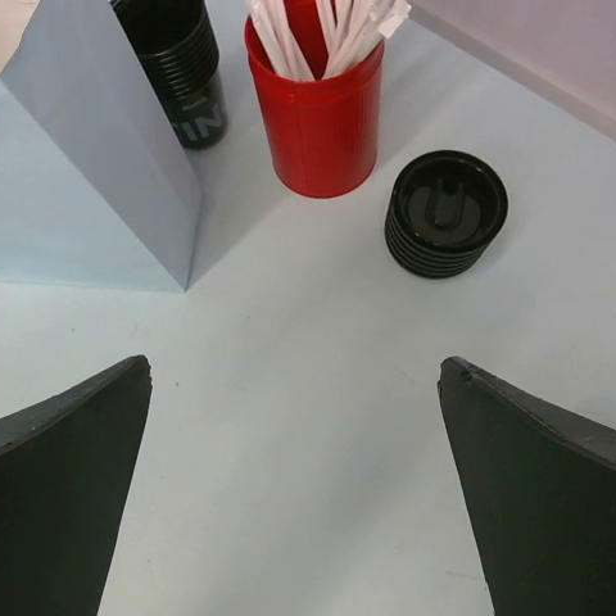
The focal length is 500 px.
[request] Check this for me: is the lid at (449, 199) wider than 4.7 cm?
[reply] Yes.
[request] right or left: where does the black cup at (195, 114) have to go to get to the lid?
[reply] Right.
